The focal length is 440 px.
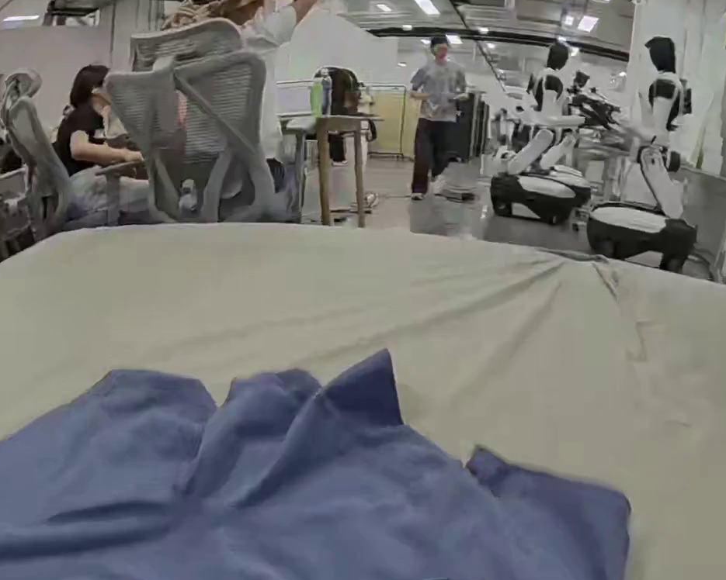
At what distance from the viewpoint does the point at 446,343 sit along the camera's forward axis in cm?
49.2

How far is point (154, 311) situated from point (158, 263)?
26.0 centimetres

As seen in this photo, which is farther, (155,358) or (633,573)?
(155,358)

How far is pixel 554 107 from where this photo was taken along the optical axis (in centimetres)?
313.7

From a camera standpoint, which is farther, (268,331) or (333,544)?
(268,331)

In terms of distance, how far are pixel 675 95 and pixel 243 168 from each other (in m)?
2.38

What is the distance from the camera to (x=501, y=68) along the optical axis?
22.602 feet

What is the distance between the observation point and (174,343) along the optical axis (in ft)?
1.68

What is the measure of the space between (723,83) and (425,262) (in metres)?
3.52

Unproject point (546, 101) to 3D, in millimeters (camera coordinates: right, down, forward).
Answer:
(1338, -1559, 3144)

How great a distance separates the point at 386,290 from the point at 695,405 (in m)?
0.44

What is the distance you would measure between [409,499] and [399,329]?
0.28 meters

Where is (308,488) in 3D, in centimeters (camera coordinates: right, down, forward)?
(-4.2, 13.4, 28.3)

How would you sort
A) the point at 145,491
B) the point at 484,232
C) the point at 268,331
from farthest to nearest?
the point at 484,232, the point at 268,331, the point at 145,491

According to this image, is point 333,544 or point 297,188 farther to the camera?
point 297,188

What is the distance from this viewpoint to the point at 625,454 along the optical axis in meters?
0.30

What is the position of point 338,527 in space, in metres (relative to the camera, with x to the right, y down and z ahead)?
(-0.020, 0.145, 0.249)

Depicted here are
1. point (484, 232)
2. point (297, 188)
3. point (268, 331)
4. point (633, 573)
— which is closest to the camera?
point (633, 573)

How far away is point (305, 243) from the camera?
2.927 feet

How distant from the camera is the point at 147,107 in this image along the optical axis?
3.880 feet

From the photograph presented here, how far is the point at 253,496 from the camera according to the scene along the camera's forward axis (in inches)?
10.86

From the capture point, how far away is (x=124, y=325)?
1.872 feet

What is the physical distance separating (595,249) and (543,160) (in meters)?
1.23
